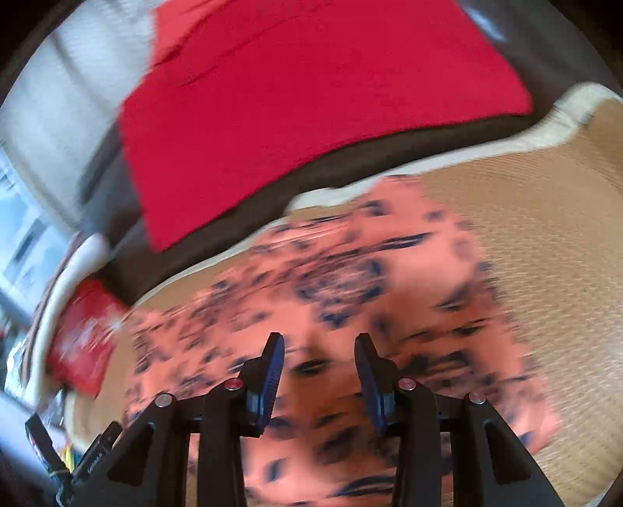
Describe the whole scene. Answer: A black two-fingered gripper reaches toward a patterned orange-pink cloth lying on a tan woven surface with a pale edge. Behind it, a plain red cloth is draped over something dark and smooth, like a sofa. On the left there is a shiny red item with pale markings, near a bright window-like area.
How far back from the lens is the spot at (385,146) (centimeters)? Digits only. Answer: 32.7
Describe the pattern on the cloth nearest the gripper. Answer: It has dark, leaf-like and floral shapes scattered over an orange-pink background.
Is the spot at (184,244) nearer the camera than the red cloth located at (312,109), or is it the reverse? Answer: red cloth located at (312,109)
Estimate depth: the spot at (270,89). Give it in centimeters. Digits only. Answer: 32.4
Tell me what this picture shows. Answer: It shows a black gripper in front of a patterned orange-pink cloth on a tan woven surface, with a plain red cloth draped behind it.
